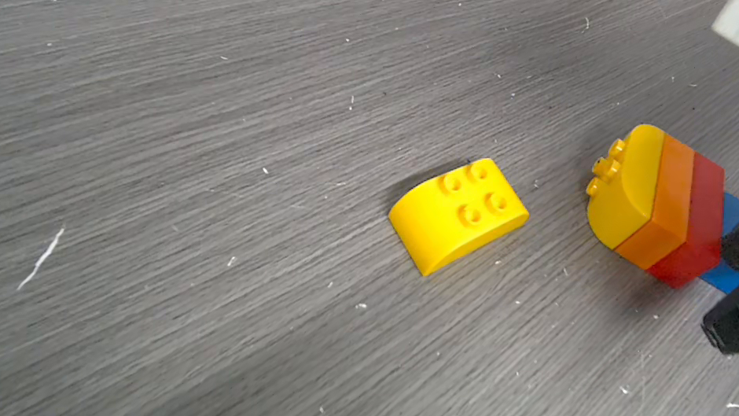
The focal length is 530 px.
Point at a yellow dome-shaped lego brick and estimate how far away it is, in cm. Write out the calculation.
Pixel: (624, 182)
Edge pixels: (591, 180), (655, 191)
Size in the image = sqrt((655 - 591)^2 + (191 - 180)^2) = 65 px
Real size: about 3.1 cm
Depth = focal length * real size / size in the image = 530 * 3.1 / 65 = 25.3 cm
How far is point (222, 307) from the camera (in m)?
0.197
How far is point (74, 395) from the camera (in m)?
0.167
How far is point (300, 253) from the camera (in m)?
0.218
